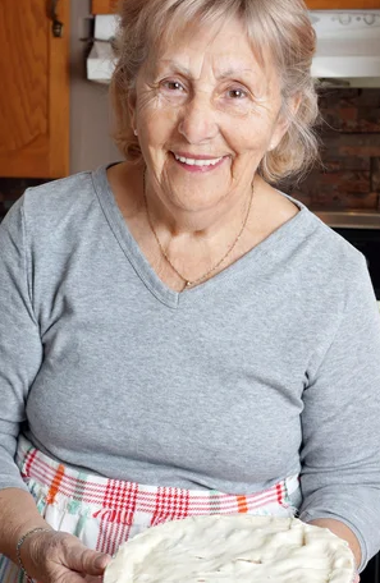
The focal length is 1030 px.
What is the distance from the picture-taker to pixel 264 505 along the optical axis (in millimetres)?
1351

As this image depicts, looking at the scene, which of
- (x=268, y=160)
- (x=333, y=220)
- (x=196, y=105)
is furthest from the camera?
(x=333, y=220)

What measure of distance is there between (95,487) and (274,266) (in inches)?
14.6

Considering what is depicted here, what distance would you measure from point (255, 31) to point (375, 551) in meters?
0.67

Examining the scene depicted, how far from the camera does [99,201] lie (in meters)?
1.40

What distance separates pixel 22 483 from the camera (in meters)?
1.30

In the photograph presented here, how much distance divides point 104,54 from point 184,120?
5.32 feet

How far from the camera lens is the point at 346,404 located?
1342mm

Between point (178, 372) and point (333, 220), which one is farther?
point (333, 220)

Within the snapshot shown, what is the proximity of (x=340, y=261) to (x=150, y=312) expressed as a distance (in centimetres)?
26

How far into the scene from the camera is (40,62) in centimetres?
291

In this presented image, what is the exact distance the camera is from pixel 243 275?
1.35 metres

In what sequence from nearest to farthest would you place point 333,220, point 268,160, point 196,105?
point 196,105 < point 268,160 < point 333,220

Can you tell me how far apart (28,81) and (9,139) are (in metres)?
0.18

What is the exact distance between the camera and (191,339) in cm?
131

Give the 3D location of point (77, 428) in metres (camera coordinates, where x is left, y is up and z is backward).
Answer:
(0.14, -0.18, -1.31)

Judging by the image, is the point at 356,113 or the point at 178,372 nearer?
the point at 178,372

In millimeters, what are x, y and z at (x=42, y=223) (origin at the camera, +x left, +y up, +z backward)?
(194, 90, -1356)

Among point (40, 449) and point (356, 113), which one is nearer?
point (40, 449)

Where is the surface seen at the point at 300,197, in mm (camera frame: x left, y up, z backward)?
(-323, 276, -3023)

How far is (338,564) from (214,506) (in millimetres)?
261

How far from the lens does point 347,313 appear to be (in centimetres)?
133

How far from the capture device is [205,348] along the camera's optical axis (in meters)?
1.30
